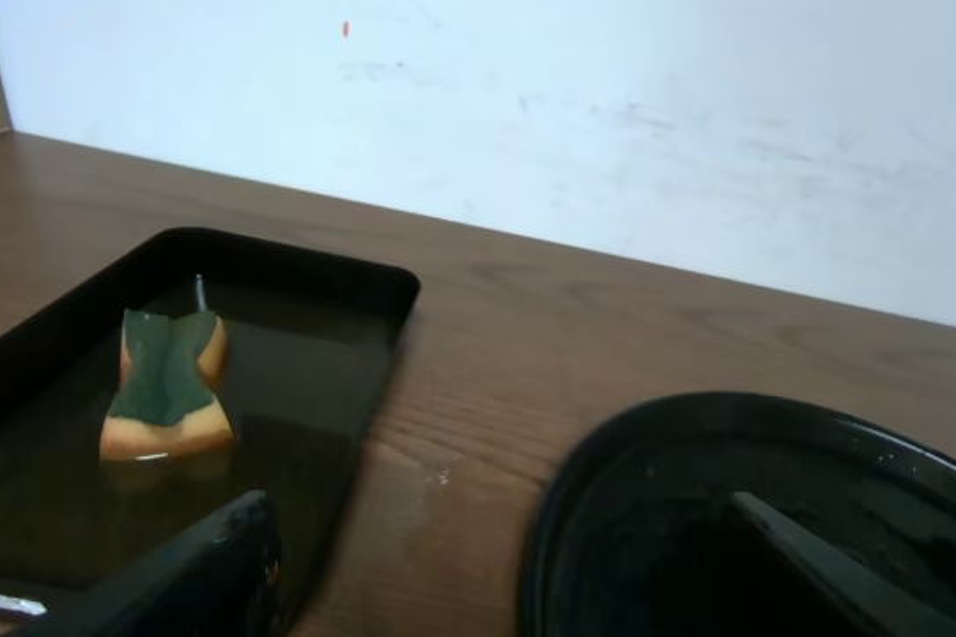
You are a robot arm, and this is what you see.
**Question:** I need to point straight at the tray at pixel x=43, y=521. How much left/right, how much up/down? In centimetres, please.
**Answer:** The move is 19.6 centimeters left and 11.4 centimeters down.

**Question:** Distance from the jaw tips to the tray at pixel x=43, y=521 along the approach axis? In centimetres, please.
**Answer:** 11.0 centimeters more.

